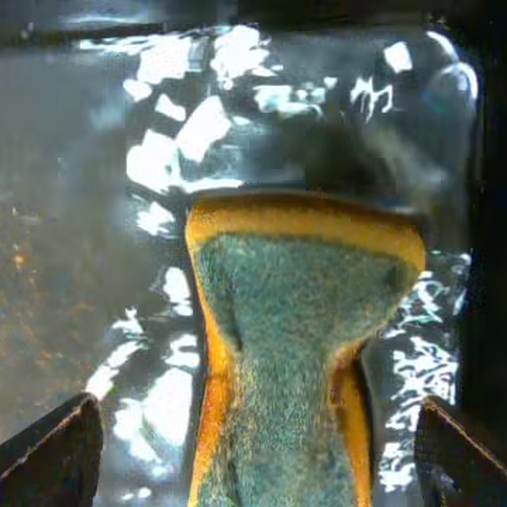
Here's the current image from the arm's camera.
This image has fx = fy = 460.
fingertip distance (the sponge at pixel (295, 338)): 0.02 metres.
